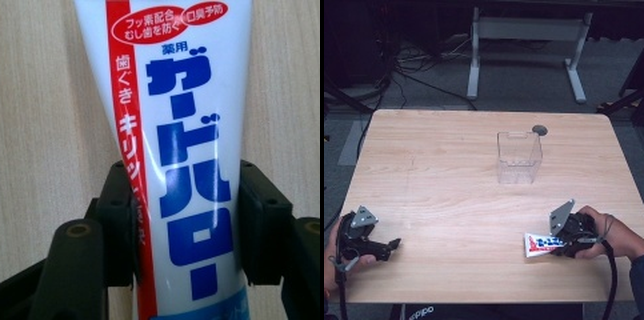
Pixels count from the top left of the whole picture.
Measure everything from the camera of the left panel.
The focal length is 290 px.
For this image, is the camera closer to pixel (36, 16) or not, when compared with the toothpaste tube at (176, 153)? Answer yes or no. No.
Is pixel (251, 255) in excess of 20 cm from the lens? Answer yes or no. No.
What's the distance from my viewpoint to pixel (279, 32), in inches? It's roughly 4.7 in from the lens.
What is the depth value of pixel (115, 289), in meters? Maybe 0.098 m.
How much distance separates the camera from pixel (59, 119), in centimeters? The depth is 11.5 cm.
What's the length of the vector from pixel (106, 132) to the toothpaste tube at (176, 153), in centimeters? They're about 4.8 cm apart.
